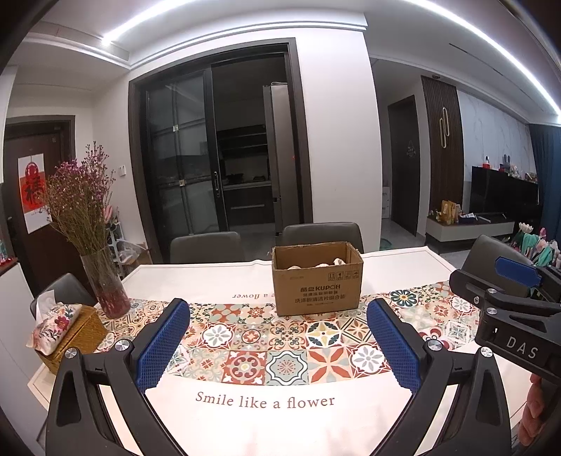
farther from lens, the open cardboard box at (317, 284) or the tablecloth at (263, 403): the open cardboard box
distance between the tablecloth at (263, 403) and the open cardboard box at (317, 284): 0.31 metres
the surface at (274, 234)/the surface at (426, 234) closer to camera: the surface at (426, 234)
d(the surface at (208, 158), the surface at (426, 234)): 2.79 metres
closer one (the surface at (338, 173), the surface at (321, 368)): the surface at (321, 368)
